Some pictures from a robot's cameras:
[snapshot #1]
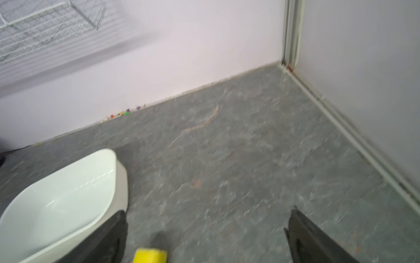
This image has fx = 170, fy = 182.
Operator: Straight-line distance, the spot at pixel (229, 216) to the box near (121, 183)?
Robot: 8.9 inches
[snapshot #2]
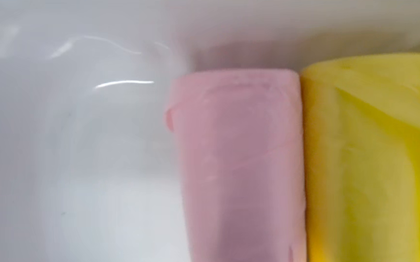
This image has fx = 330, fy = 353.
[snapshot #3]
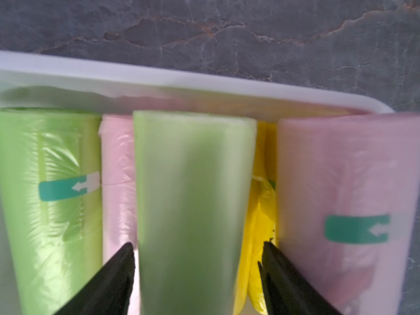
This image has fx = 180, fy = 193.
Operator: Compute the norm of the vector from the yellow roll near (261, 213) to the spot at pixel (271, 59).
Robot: 4.2 inches
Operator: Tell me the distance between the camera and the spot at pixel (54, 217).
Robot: 3.3 inches
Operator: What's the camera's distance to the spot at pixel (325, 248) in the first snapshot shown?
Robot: 2.6 inches
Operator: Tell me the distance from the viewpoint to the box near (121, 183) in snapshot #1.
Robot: 13.4 inches
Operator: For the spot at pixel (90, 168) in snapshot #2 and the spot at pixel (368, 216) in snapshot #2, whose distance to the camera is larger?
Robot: The spot at pixel (90, 168) in snapshot #2
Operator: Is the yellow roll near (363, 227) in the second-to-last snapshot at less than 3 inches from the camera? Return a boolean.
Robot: False
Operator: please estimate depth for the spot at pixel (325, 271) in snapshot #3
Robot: 2.8 inches
